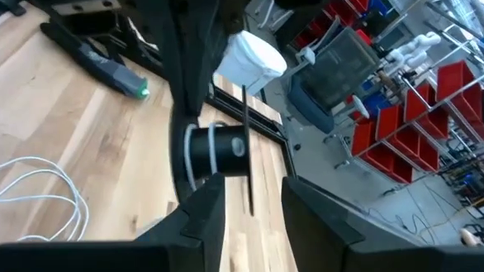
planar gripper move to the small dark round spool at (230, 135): Left: 0.011 meters and up: 0.010 meters
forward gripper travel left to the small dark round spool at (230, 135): 0.035 meters
